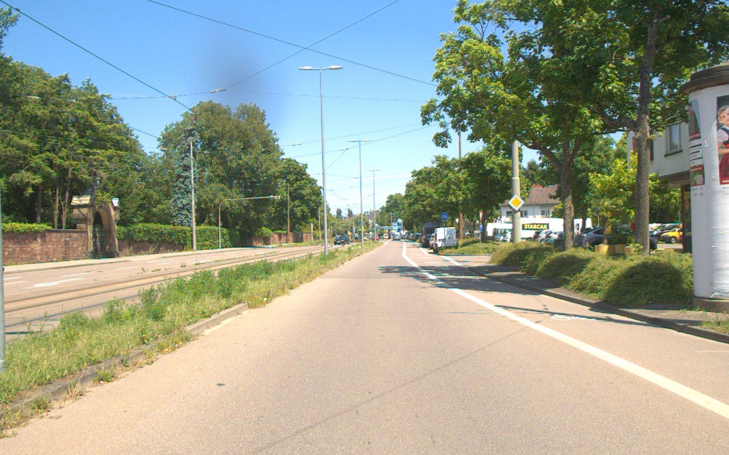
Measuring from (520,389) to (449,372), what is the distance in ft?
4.02

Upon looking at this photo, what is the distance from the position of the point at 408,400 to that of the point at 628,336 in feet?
17.0

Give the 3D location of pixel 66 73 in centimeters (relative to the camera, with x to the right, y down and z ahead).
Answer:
(-2045, -1010, 4763)

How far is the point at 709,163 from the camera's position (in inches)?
476

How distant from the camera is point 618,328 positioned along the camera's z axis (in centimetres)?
1117

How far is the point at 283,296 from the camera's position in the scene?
16.8 metres

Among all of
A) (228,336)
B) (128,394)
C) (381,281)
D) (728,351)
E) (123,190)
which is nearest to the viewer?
(128,394)

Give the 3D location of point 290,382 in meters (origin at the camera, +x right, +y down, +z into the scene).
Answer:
(-0.77, 1.54, 7.20)

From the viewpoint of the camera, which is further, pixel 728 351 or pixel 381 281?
pixel 381 281

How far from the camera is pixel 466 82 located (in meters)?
23.5

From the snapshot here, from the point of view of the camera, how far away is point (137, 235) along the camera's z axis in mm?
55306

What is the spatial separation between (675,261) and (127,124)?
41269 millimetres

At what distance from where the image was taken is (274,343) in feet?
31.7

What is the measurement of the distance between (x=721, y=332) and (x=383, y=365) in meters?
5.46

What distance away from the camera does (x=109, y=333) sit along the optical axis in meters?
9.10

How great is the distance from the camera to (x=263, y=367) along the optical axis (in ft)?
26.3

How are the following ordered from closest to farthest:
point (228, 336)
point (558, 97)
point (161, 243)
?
point (228, 336)
point (558, 97)
point (161, 243)

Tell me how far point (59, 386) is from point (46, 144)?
46389mm

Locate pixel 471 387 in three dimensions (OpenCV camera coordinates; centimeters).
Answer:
(108, 154, 698)

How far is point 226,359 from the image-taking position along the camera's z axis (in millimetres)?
8482

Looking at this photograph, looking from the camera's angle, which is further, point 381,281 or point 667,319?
point 381,281

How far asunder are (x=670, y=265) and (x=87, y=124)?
138 feet

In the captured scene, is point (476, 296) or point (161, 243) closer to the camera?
point (476, 296)
